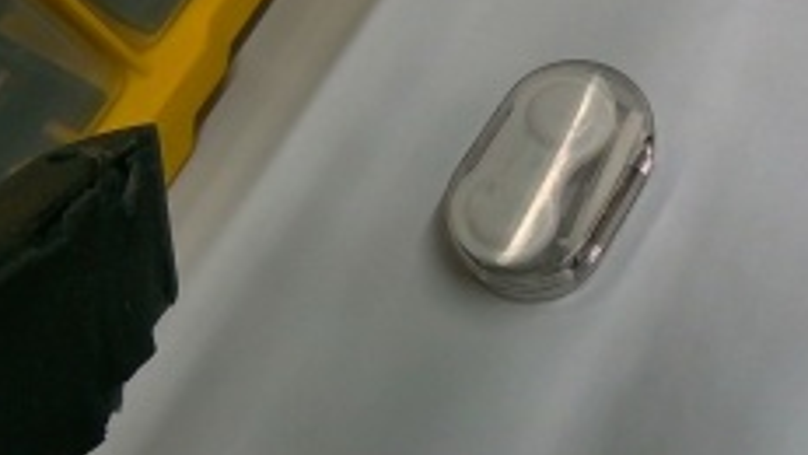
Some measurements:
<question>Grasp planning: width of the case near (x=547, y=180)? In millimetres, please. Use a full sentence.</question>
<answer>The case near (x=547, y=180) is roughly 41mm across.</answer>
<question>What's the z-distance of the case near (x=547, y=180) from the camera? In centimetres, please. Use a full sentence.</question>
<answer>The case near (x=547, y=180) is at a depth of 18.4cm.</answer>
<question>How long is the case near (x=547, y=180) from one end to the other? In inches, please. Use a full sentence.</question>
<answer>The physical length of the case near (x=547, y=180) comes to roughly 2.5in.</answer>
